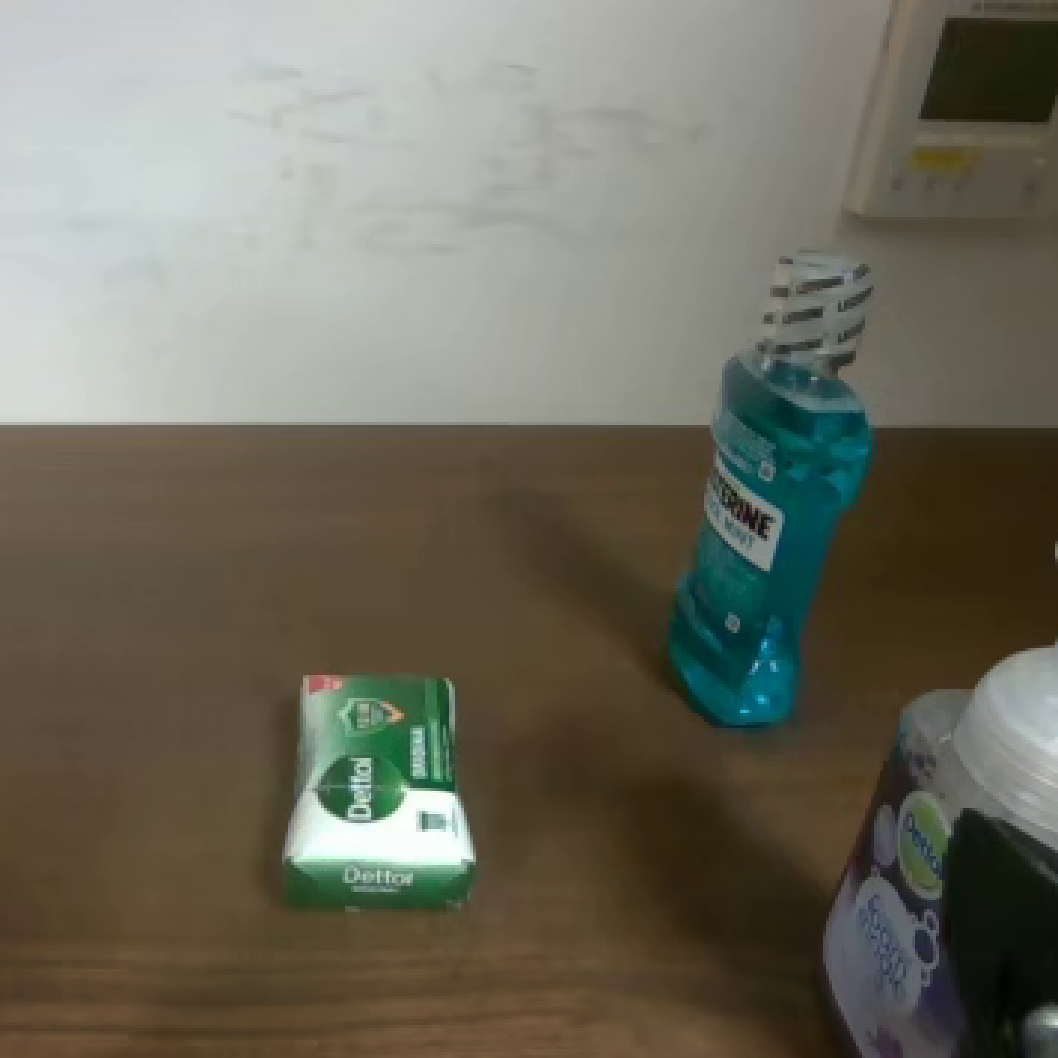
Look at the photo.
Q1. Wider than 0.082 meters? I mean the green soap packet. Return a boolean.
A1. False

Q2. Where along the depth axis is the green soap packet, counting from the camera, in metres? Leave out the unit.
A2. 0.284

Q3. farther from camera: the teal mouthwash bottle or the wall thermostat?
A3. wall thermostat

